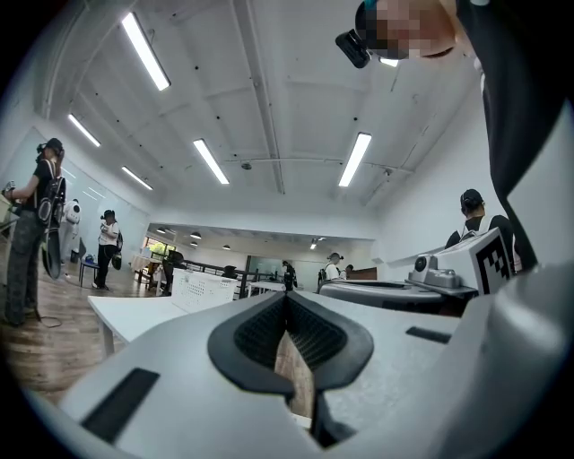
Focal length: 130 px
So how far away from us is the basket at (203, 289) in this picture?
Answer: Approx. 0.59 metres.
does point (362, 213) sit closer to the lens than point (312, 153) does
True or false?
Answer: False.
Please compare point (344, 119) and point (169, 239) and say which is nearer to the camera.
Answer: Point (344, 119).
